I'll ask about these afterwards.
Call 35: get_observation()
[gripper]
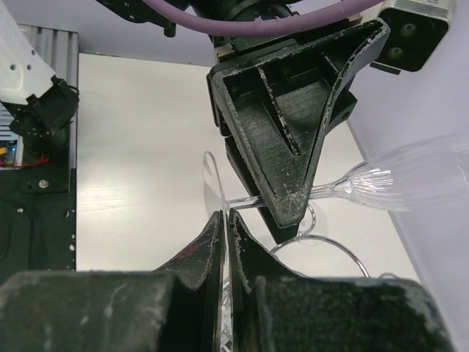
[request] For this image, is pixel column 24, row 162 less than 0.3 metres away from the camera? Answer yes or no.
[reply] No
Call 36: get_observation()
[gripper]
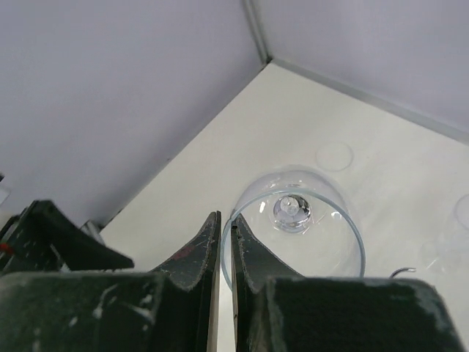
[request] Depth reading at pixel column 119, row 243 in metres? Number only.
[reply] 0.739
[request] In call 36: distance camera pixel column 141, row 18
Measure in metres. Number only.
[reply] 0.621
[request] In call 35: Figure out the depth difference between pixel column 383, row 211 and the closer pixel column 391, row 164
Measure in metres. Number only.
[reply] 0.552
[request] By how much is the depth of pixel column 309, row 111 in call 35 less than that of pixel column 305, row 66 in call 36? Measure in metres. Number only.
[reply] 0.668
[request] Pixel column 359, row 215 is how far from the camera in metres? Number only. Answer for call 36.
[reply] 0.573
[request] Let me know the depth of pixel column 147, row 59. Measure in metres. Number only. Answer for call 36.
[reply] 0.680
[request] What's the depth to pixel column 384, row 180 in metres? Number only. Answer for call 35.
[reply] 0.168
